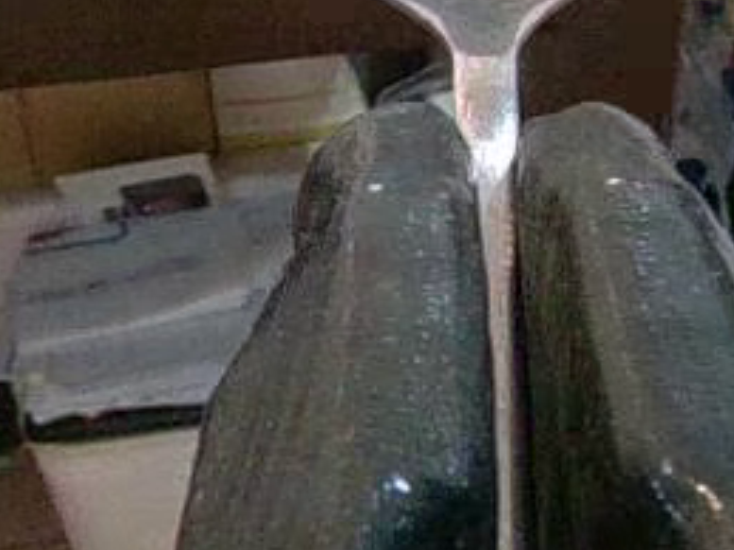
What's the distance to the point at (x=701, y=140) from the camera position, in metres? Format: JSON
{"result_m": 0.888}
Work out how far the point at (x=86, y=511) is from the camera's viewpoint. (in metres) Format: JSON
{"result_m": 0.973}
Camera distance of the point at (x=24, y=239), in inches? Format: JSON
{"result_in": 40.9}
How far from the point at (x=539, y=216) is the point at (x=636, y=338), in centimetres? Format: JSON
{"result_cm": 1.9}
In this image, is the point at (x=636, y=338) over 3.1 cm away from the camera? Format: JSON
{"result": true}
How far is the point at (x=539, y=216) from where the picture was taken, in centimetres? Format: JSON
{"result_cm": 8.2}
